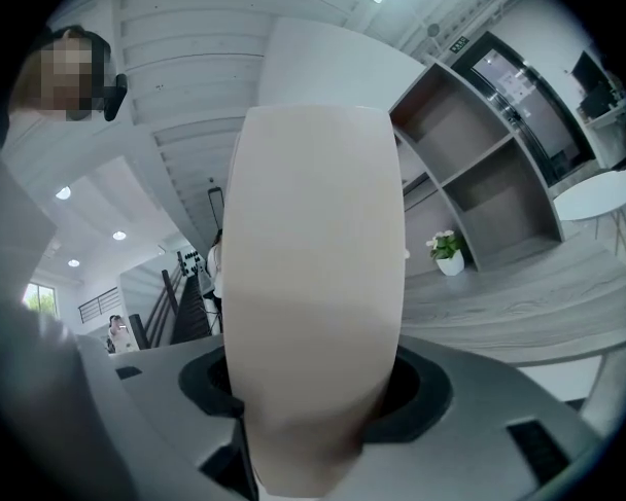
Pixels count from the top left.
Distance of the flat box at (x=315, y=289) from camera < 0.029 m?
No

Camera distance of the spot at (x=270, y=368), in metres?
Approx. 0.064 m

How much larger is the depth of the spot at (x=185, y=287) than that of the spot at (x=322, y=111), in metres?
Approx. 4.236 m

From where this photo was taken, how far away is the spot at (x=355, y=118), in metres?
Approx. 0.076 m

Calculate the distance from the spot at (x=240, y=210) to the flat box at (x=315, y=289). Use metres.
Approx. 0.050 m

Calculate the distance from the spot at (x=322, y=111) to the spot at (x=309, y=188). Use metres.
Approx. 0.054 m

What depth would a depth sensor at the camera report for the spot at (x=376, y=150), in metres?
Approx. 0.075 m

